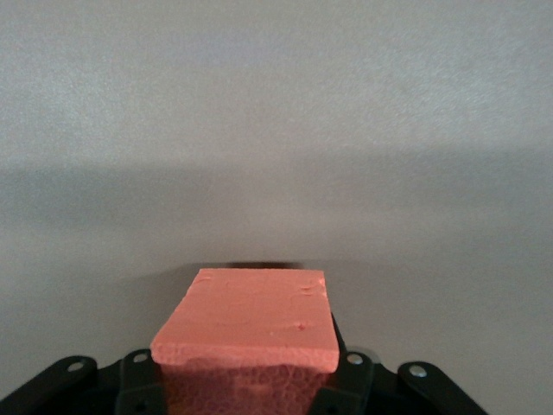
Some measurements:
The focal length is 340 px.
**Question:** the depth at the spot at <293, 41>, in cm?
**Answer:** Approximately 15.8 centimetres.

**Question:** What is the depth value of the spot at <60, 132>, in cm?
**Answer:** Approximately 16.2 centimetres.

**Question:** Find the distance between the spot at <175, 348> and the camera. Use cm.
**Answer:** Approximately 10.3 centimetres.

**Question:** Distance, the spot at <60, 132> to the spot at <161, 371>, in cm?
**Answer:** Approximately 12.6 centimetres.

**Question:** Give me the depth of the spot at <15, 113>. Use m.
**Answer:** Approximately 0.160 metres.

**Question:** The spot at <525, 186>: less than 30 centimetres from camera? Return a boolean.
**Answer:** True

